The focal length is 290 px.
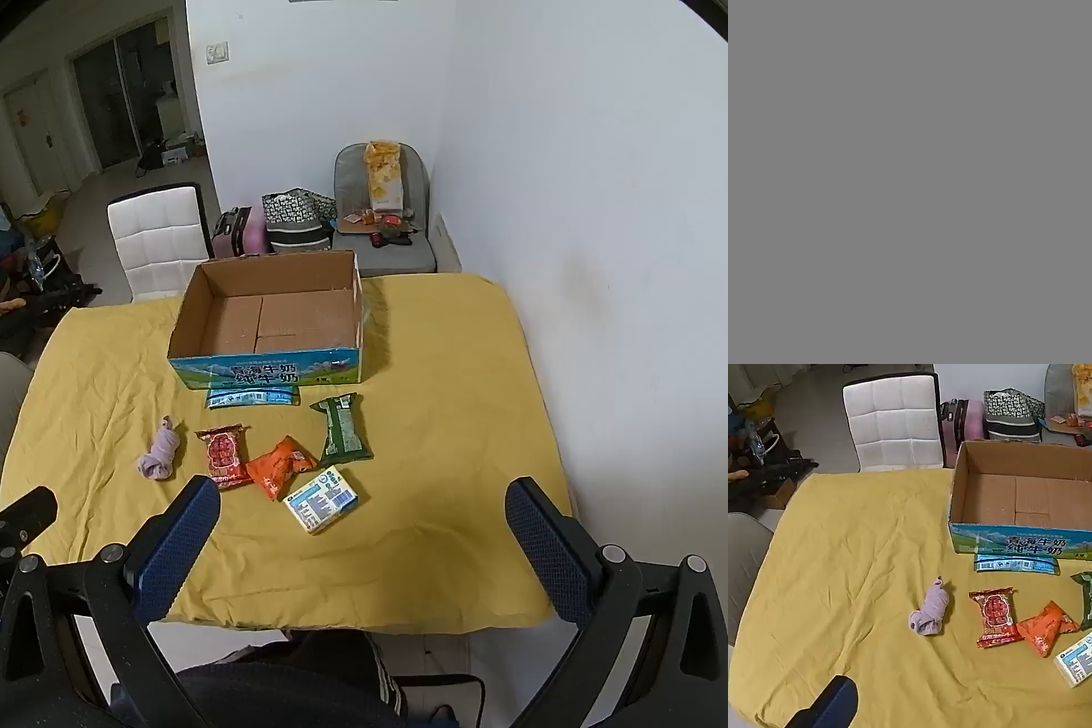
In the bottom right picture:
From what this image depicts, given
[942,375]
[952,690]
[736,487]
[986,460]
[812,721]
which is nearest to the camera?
[812,721]

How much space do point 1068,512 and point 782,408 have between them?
152.81 inches

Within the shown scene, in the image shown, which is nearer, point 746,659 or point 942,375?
point 746,659

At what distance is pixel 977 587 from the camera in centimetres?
55.7

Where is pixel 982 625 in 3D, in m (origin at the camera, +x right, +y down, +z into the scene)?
(0.133, 0.146, 0.514)

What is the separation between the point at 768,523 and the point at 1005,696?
206.5 centimetres

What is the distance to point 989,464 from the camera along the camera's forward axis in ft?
2.25

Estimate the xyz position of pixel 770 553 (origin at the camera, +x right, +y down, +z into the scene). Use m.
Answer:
(-0.393, 0.007, 0.748)

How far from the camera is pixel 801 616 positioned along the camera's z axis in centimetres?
61.6

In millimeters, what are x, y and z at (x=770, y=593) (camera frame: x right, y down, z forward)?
(-360, 102, 676)

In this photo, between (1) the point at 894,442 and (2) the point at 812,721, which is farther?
(1) the point at 894,442

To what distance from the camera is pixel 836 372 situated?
11.806ft

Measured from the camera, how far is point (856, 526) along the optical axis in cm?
71.8

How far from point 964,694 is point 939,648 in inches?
3.90

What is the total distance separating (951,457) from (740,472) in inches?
56.82

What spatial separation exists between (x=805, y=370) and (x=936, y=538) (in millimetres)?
4970

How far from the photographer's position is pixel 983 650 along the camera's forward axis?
48.7 centimetres

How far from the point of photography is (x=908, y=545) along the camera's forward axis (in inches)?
25.62

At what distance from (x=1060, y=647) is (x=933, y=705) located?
0.25 m

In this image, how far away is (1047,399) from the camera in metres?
1.21

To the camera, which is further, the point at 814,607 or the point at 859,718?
the point at 814,607

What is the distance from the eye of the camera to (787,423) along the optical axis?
9.797ft

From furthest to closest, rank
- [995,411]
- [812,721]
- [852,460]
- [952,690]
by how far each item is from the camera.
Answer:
[852,460] > [995,411] > [952,690] > [812,721]
